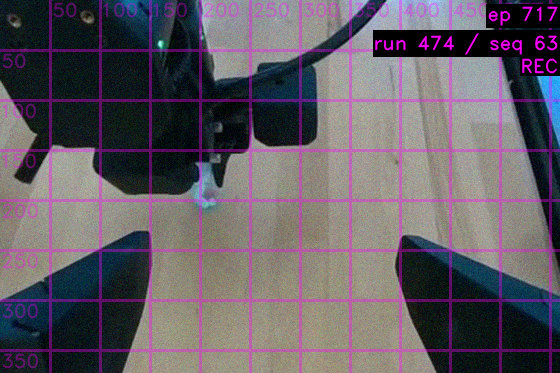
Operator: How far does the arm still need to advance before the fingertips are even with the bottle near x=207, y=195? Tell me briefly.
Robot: Looks like 26.0 centimetres.
